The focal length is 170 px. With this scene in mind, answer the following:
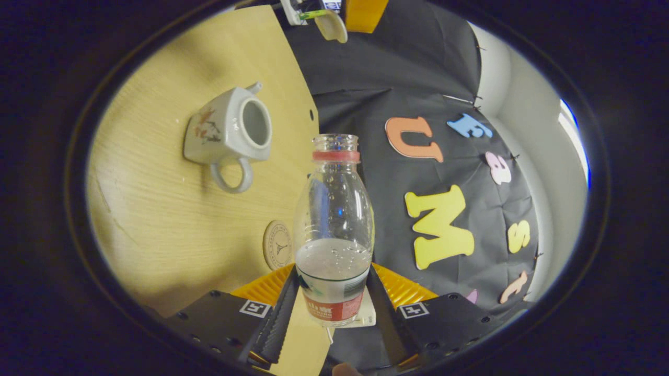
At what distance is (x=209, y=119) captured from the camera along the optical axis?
78 mm

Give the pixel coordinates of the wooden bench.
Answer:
(157,230)

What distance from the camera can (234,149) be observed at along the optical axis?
0.282 feet

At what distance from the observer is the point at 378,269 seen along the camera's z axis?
4.93 inches

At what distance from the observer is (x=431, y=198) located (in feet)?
2.168

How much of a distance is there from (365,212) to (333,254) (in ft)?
0.123

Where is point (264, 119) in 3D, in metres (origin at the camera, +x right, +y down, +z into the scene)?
(-0.061, -0.071, 0.123)

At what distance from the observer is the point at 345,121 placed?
88.2 centimetres

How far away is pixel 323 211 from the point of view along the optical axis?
0.102 metres

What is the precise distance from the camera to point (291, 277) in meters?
0.112

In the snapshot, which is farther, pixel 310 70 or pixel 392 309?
pixel 310 70

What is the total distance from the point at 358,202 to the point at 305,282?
8.0cm

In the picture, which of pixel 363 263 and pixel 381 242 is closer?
pixel 363 263

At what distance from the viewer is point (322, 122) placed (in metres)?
0.894

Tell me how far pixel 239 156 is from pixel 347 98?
1.125 m

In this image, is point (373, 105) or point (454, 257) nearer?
point (454, 257)

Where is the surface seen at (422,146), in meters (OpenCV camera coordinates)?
(0.471, -0.280, 0.793)

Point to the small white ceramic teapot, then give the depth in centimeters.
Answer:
(227, 133), 7.8 centimeters

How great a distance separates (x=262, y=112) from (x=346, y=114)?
0.930m
